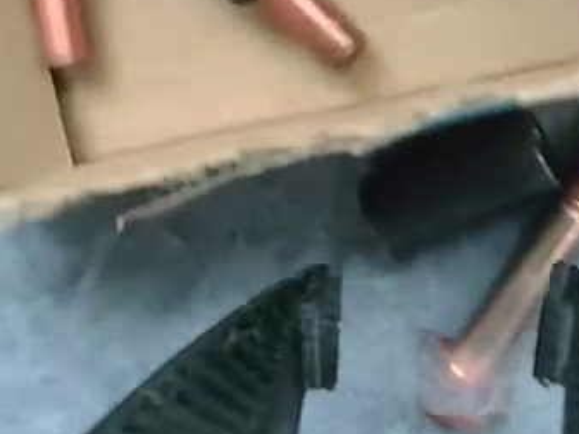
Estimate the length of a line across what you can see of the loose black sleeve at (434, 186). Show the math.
True size ≈ 3.6 cm
Opposite edges: (362, 214), (549, 143)
Size in the image = √((549 − 362)² + (214 − 143)²) = 200 px
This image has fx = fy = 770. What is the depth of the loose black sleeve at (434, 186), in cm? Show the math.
Distance from the camera = focal length × true size / size in the image = 770 × 3.6 / 200 = 13.9 cm
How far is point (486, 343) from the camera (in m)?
0.14
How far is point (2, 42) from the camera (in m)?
0.16
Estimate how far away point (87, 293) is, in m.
0.18
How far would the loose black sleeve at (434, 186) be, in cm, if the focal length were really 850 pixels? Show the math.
Distance from the camera = focal length × true size / size in the image = 850 × 3.6 / 200 = 15.3 cm
